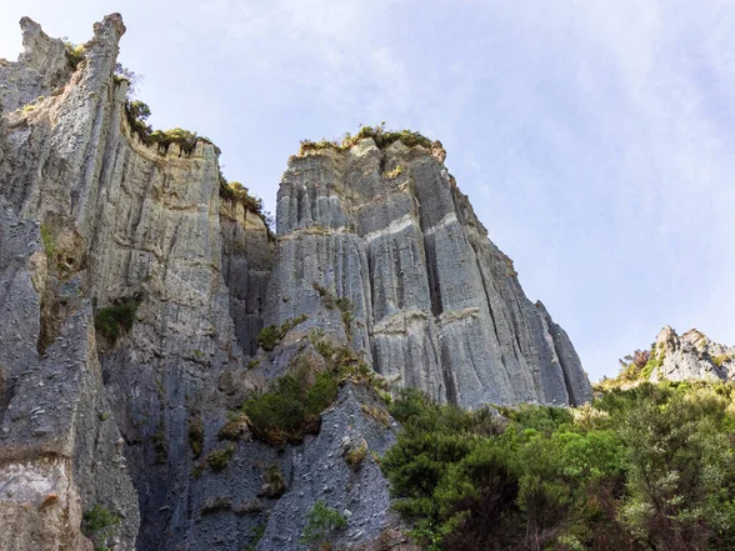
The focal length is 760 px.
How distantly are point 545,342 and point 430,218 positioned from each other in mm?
10388

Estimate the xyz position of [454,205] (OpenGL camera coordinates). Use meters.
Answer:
(5.50, 4.43, -48.01)

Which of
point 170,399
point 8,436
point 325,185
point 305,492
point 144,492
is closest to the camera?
point 8,436

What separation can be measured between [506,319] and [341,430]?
22555 millimetres

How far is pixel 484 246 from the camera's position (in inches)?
1897

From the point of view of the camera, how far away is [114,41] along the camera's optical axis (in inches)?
1540

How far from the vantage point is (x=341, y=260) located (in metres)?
43.2

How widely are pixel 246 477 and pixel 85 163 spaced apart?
1671cm

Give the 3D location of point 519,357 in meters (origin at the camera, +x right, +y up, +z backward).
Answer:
(8.19, -4.45, -40.88)

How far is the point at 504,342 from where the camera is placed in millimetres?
40913

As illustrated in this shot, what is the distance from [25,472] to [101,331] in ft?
55.3

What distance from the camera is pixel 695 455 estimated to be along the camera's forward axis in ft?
52.8

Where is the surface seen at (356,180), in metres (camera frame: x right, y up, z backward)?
(-0.70, 6.25, -49.88)

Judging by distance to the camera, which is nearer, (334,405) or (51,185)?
(334,405)

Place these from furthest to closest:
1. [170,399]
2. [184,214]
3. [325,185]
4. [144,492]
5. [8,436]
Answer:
[325,185]
[184,214]
[170,399]
[144,492]
[8,436]

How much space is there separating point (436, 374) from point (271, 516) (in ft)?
58.8

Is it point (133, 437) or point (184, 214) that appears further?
point (184, 214)

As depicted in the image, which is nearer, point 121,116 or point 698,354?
point 121,116

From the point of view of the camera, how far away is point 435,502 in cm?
1621

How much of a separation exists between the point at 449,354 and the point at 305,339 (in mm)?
9607

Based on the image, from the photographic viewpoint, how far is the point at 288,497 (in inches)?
850

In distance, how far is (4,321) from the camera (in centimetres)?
1772

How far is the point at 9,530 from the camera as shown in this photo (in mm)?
13302
